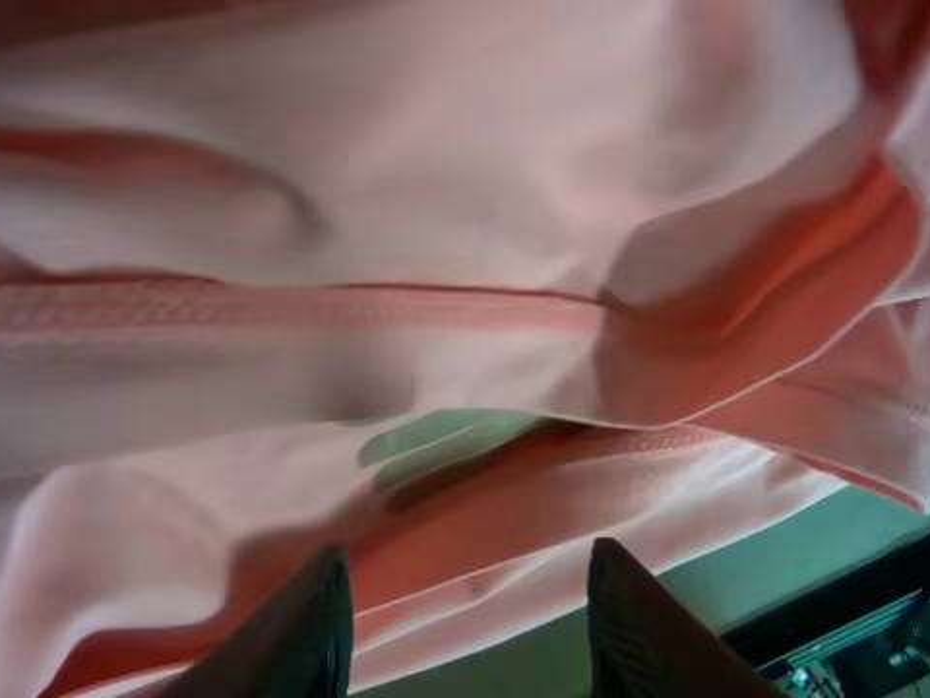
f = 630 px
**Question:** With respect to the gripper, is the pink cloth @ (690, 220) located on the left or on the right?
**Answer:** That's right.

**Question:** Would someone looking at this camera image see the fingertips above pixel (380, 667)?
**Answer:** Yes.

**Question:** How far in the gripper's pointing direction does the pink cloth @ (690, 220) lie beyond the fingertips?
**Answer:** Looks like 46 millimeters.

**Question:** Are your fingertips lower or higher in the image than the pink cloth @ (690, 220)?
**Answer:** In the image, the fingertips appear lower than the pink cloth @ (690, 220).

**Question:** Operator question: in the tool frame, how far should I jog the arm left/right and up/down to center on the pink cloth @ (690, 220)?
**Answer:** Move the gripper 41 millimeters right and 42 millimeters up.

